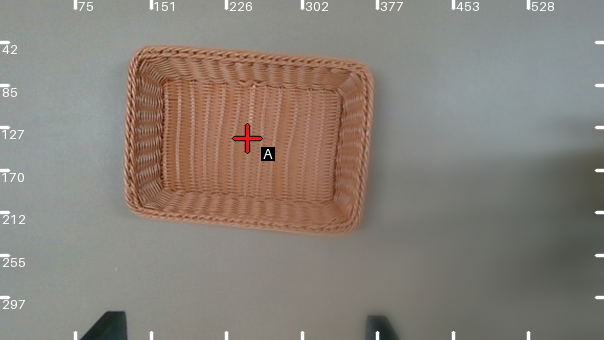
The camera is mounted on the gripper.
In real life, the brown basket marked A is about 13.5 inches long.
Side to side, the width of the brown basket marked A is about 9.5 inches.
